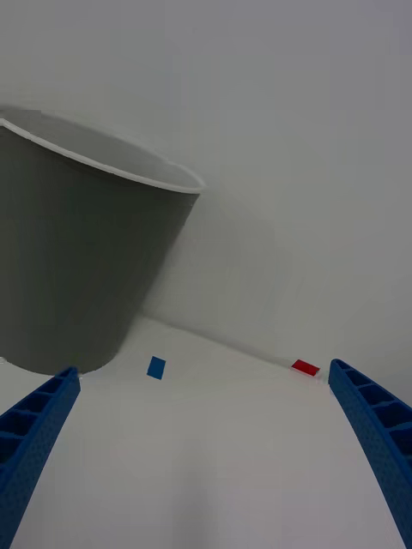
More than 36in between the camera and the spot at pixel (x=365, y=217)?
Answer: No.
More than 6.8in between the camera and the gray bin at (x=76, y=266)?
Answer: Yes.
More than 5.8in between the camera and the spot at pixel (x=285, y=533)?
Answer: Yes.
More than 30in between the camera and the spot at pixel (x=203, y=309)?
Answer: No.
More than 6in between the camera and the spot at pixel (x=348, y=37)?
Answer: Yes.
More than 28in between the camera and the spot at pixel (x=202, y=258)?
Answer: No.
